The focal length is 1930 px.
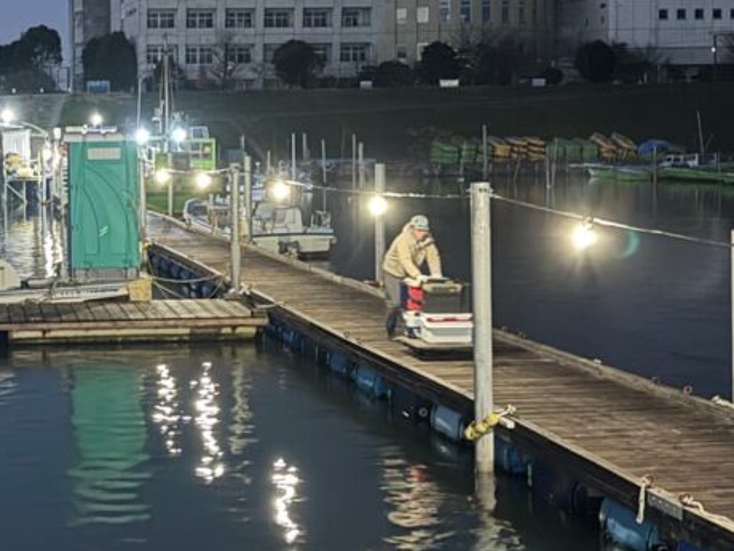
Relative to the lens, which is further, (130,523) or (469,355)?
(469,355)

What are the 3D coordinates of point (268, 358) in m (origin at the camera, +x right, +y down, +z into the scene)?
(-1.56, 1.32, 30.66)

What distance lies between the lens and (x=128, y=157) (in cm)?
3419

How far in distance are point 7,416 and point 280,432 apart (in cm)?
390

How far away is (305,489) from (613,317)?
65.6 ft

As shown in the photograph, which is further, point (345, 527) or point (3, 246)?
point (3, 246)

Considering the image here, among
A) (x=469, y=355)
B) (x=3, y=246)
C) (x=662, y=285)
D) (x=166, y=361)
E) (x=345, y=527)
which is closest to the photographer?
(x=345, y=527)

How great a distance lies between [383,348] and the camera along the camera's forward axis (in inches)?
1019

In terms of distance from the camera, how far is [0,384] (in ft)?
92.5

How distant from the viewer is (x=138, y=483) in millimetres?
21196

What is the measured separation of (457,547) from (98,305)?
51.7ft

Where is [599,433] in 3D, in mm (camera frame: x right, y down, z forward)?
(2278, 1550, 18968)

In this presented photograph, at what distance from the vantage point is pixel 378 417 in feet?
82.8

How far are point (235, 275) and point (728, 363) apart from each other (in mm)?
8776

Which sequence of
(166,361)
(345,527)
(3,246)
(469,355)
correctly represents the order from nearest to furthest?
(345,527), (469,355), (166,361), (3,246)

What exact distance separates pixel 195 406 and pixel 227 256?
1727cm

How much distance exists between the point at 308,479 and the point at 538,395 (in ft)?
8.89

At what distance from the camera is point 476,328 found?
19.6 metres

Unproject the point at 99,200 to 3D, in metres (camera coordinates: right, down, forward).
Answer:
(-4.71, -1.32, 34.07)

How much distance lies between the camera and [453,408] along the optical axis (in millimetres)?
21642

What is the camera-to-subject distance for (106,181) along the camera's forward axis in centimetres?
3410

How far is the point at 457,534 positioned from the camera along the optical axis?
18.6 meters

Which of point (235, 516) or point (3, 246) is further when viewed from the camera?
point (3, 246)
